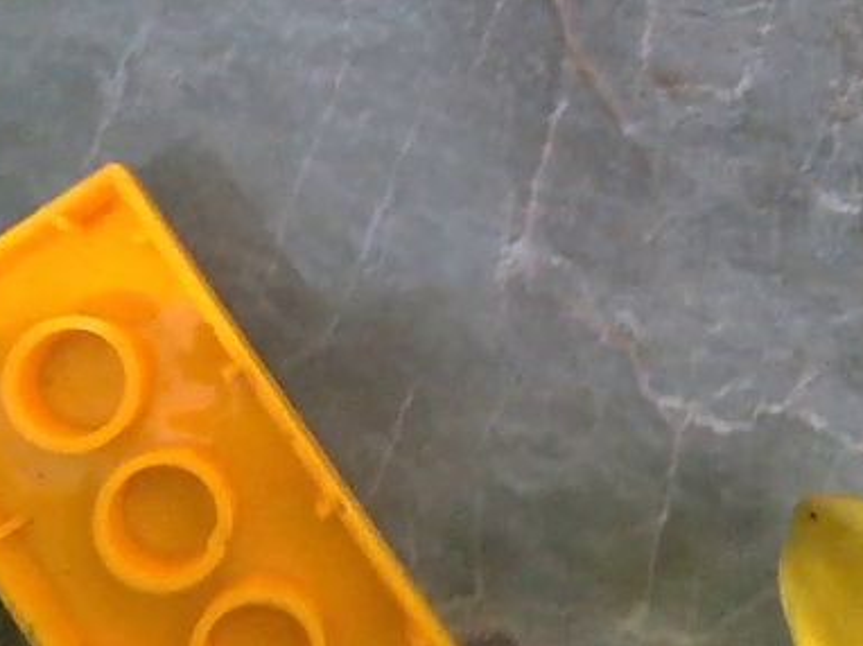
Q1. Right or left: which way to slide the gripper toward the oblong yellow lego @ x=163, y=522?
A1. Left

